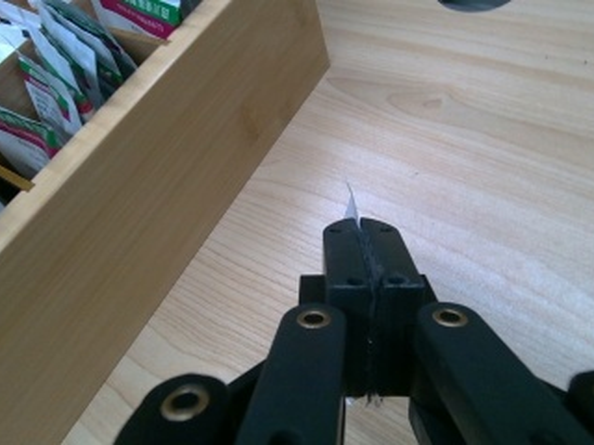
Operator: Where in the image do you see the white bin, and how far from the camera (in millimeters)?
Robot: This photo doesn't show any white bin.
Operator: Do you have the box wall in sight? (Y/N)
Robot: Y
